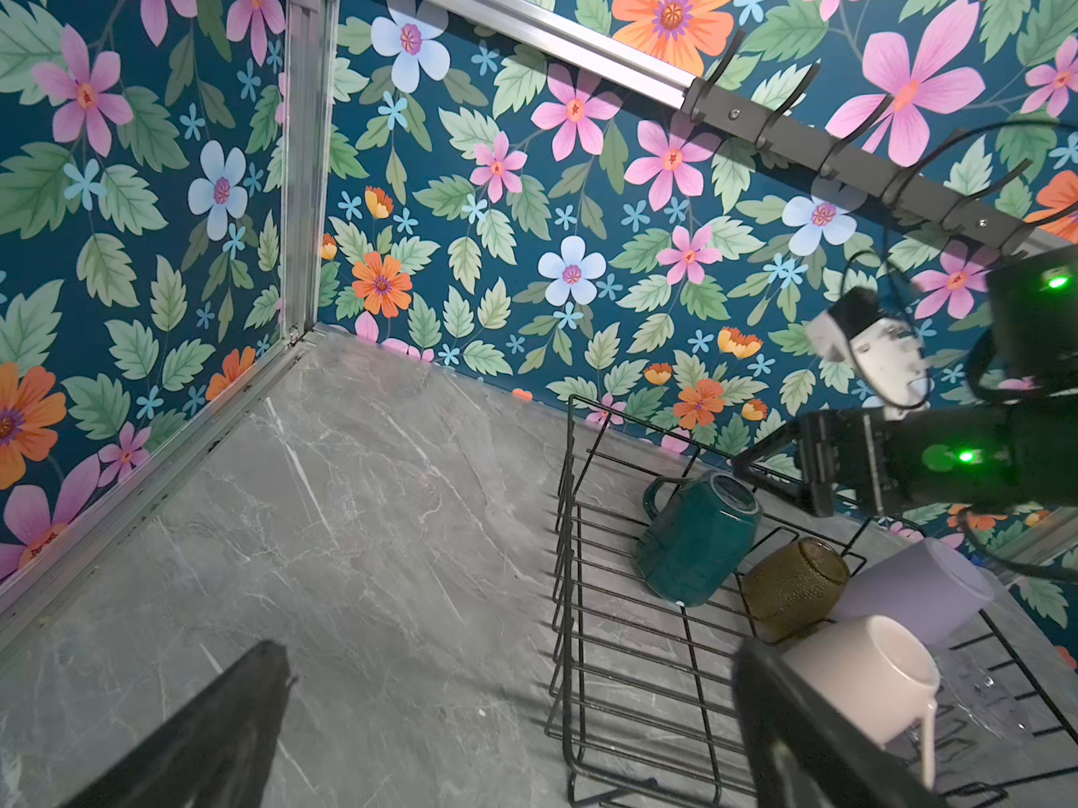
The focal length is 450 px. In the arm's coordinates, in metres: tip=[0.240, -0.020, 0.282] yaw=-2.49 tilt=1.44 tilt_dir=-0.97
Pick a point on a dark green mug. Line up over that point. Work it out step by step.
Dark green mug: at (696, 540)
Where the gripper would land: below the image
Gap right in the image: about 0.238 m
Gap up in the image: about 0.223 m
Image right, in the arm's axes = (cos(yaw), sin(yaw)) = (cos(-2.49), sin(-2.49)) = (-0.795, -0.606)
Image up, in the arm's axes = (-sin(yaw), cos(yaw)) = (0.606, -0.795)
Move = gap right * image right + gap up * image up = 0.238 * (-0.795, -0.606) + 0.223 * (0.606, -0.795) = (-0.054, -0.322) m
Goal = tip + move = (0.240, -0.020) + (-0.054, -0.322) = (0.186, -0.342) m
Length of the move = sqrt((-0.054)^2 + (-0.322)^2) = 0.326 m
Lined up already (within 0.02 m)? 0.326 >= 0.02, so no
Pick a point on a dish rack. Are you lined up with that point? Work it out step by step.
Dish rack: at (643, 725)
Where the gripper would land: below the image
Gap right in the image: about 0.208 m
Gap up in the image: about 0.117 m
Image right, in the arm's axes = (cos(yaw), sin(yaw)) = (cos(-2.49), sin(-2.49)) = (-0.795, -0.606)
Image up, in the arm's axes = (-sin(yaw), cos(yaw)) = (0.606, -0.795)
Move = gap right * image right + gap up * image up = 0.208 * (-0.795, -0.606) + 0.117 * (0.606, -0.795) = (-0.094, -0.219) m
Goal = tip + move = (0.240, -0.020) + (-0.094, -0.219) = (0.146, -0.239) m
Length of the move = sqrt((-0.094)^2 + (-0.219)^2) = 0.238 m
Lined up (within 0.02 m)? 0.238 >= 0.02, so no
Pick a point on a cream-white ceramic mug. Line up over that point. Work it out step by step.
Cream-white ceramic mug: at (863, 660)
Where the gripper would land: below the image
Gap right in the image: about 0.337 m
Gap up in the image: about 0.128 m
Image right, in the arm's axes = (cos(yaw), sin(yaw)) = (cos(-2.49), sin(-2.49)) = (-0.795, -0.606)
Image up, in the arm's axes = (-sin(yaw), cos(yaw)) = (0.606, -0.795)
Move = gap right * image right + gap up * image up = 0.337 * (-0.795, -0.606) + 0.128 * (0.606, -0.795) = (-0.190, -0.306) m
Goal = tip + move = (0.240, -0.020) + (-0.190, -0.306) = (0.050, -0.326) m
Length of the move = sqrt((-0.190)^2 + (-0.306)^2) = 0.360 m
Lined up already (within 0.02 m)? 0.360 >= 0.02, so no
